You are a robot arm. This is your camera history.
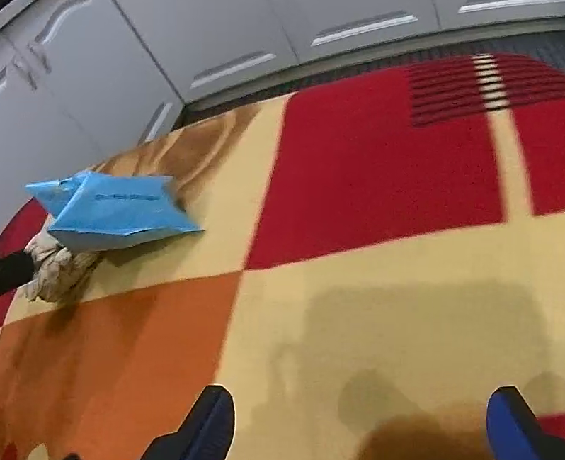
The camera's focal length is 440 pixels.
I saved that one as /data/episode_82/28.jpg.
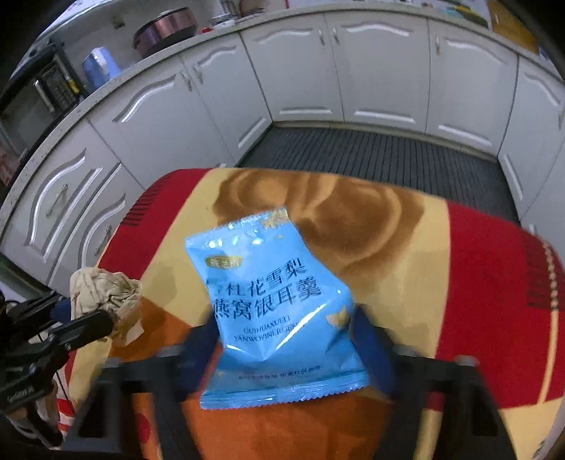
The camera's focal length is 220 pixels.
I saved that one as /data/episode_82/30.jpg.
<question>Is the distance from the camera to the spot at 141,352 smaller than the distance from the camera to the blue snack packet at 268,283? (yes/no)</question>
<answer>No.</answer>
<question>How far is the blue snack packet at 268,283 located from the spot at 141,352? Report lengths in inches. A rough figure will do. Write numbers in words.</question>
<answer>Six inches.</answer>
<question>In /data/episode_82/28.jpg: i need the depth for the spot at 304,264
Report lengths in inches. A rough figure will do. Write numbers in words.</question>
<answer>Eight inches.</answer>
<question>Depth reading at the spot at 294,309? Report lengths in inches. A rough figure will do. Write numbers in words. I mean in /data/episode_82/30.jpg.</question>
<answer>Four inches.</answer>
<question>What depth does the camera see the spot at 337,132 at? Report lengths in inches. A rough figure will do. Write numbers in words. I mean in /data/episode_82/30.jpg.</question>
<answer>Forty-two inches.</answer>
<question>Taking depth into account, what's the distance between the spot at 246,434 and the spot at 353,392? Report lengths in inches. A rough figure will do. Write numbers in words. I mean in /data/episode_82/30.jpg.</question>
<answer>Three inches.</answer>
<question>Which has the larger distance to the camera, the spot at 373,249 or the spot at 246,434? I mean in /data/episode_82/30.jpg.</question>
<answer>The spot at 373,249.</answer>
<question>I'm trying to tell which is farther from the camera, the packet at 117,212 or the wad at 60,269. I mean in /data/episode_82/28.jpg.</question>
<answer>The wad.</answer>
